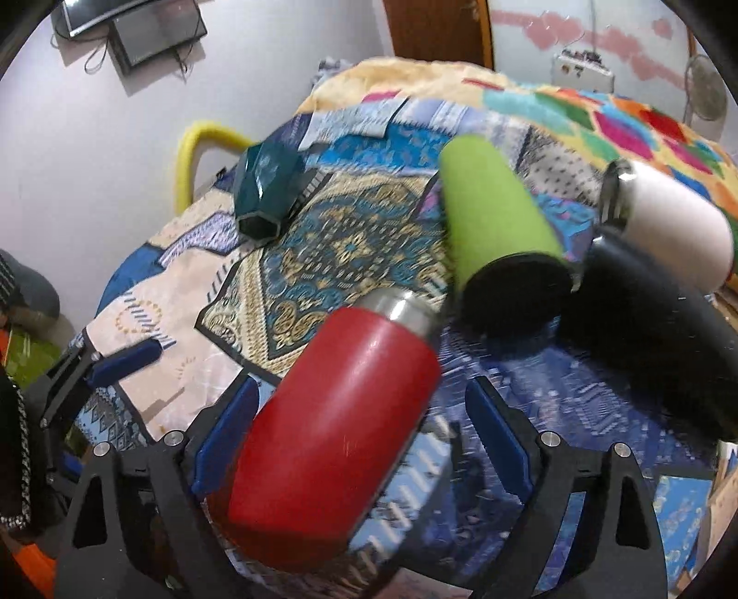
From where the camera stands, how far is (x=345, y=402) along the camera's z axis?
0.098 m

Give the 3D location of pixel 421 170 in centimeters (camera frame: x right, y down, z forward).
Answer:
(6.6, -14.8, 28.2)

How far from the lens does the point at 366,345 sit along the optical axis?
10.9 centimetres

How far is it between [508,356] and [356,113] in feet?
1.783

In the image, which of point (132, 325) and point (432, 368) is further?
point (132, 325)

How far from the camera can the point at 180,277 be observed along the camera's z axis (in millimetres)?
259

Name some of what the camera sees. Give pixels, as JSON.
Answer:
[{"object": "black cup", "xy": [655, 323]}, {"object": "white cup", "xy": [678, 226]}]

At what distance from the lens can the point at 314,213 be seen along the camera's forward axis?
258mm

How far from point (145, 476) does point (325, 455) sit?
0.200 feet

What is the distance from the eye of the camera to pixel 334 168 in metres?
0.323

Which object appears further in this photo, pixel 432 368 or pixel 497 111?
pixel 497 111

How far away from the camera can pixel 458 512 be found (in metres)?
0.102

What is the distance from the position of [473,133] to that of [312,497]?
486 mm

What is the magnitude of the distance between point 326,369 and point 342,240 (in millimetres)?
149

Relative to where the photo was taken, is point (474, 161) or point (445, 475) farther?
point (474, 161)

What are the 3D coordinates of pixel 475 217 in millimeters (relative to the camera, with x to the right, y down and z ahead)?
(62, -48, 141)

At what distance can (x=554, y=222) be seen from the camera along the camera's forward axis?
0.663ft

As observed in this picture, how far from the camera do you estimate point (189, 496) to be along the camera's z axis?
0.158ft
